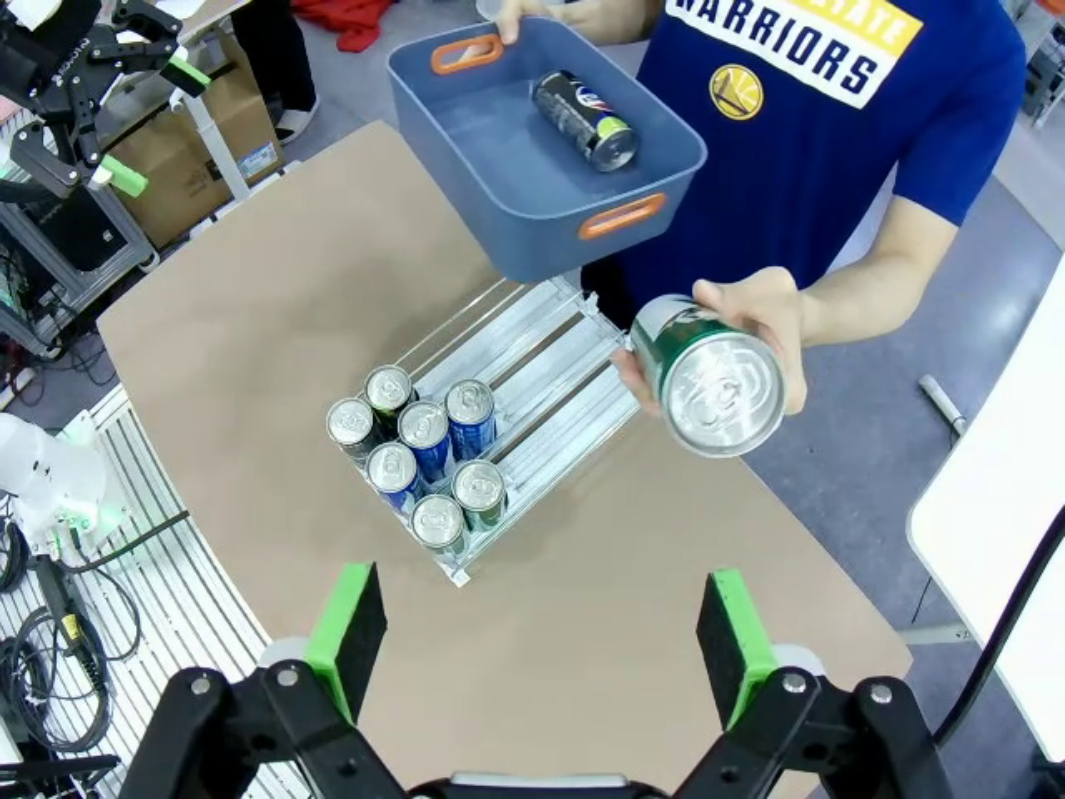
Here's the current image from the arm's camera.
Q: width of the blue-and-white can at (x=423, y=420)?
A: 1.7 inches.
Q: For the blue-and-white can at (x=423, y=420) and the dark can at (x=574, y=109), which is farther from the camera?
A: The blue-and-white can.
